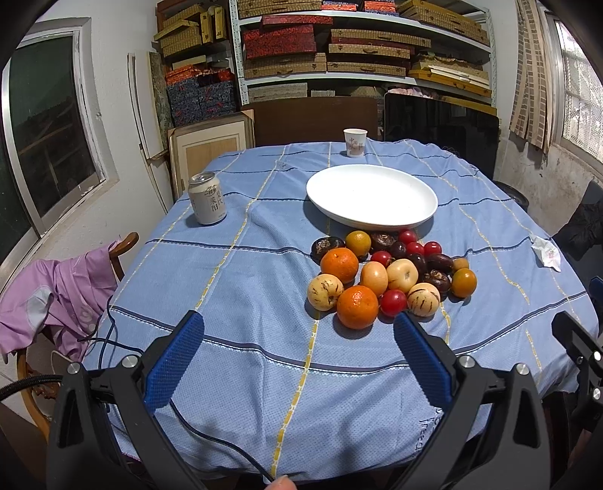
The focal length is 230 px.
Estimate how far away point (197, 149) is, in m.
1.396
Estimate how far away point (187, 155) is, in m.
1.414
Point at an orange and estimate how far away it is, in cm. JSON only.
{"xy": [357, 303], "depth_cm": 22.0}
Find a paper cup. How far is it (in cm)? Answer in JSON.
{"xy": [354, 137], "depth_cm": 61.5}
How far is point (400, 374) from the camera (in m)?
0.181
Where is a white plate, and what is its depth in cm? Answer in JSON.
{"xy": [361, 196], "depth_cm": 44.7}
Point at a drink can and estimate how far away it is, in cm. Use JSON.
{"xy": [206, 196], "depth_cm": 38.6}
